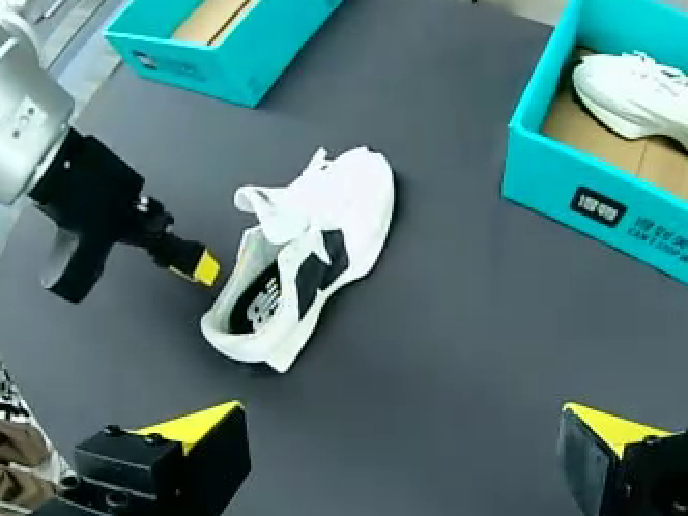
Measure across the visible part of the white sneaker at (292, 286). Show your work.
Actual span ≈ 24.3 cm
Opposite edges: (271, 365), (326, 159)
Span in pixels = sqrt((326 - 271)^2 + (365 - 159)^2) = 213 px
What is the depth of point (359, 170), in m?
0.502
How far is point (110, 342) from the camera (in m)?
0.537
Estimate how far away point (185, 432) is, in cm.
8.2
